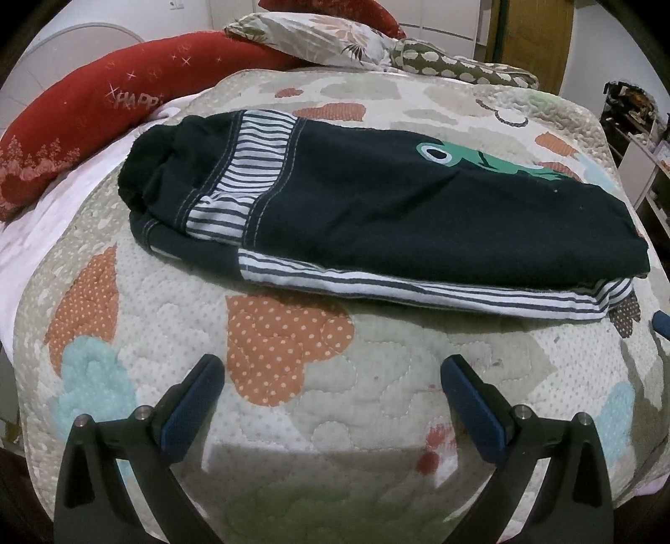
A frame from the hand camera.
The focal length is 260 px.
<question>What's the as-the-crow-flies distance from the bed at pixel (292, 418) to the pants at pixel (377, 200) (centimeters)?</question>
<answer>About 11.0 centimeters, straight-line.</answer>
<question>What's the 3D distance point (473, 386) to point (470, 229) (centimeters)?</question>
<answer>Roughly 8.2 centimeters.</answer>
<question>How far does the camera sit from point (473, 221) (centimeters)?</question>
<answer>About 12.3 centimeters from the camera.</answer>
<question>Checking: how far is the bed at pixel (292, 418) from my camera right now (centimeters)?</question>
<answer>Somewhere near 8.8 centimeters.</answer>
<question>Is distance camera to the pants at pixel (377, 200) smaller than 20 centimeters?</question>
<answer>yes</answer>
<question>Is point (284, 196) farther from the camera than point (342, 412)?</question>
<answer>yes</answer>
